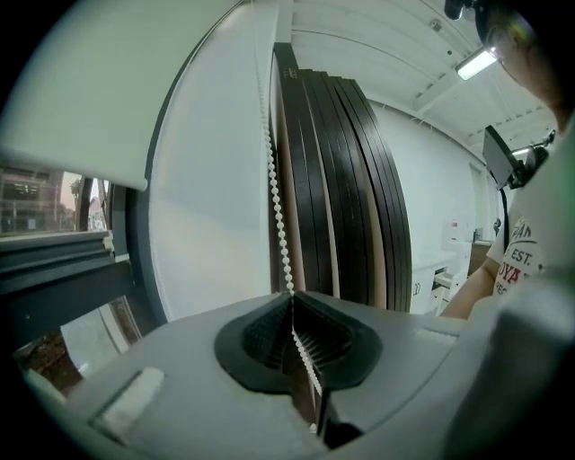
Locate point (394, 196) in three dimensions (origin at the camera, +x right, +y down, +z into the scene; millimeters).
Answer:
(359, -108, 384)

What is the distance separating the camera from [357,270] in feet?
1.260

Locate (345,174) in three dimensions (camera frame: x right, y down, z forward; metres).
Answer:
(0.169, -0.159, 0.372)

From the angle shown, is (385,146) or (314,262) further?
(385,146)

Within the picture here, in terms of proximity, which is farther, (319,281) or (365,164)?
(365,164)

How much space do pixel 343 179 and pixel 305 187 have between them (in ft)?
0.581

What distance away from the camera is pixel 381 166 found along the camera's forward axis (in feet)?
1.245

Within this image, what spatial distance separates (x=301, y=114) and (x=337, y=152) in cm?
16.5

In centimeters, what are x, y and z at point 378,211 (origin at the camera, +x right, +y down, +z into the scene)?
(28.6, -5.2, 38.3)

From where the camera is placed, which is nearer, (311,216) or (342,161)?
(311,216)

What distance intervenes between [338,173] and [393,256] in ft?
1.109

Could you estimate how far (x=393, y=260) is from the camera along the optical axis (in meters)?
0.395

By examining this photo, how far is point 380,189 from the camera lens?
38.0 cm

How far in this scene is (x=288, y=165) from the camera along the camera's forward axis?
269 mm

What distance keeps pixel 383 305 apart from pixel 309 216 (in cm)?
45.6

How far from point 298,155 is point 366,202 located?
25.6 centimetres

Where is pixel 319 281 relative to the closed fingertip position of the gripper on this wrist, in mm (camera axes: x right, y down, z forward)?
(58, 61, 164)

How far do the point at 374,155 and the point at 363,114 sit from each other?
0.587ft

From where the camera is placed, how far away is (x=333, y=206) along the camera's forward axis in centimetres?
37.0

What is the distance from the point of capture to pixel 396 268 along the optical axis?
0.396 metres

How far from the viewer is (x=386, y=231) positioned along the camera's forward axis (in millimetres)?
387

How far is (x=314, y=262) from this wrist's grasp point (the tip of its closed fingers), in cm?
17.0

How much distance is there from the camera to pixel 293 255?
0.286 m

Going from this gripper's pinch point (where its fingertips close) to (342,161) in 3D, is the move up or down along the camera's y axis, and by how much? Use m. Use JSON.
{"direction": "up", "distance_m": 0.256}
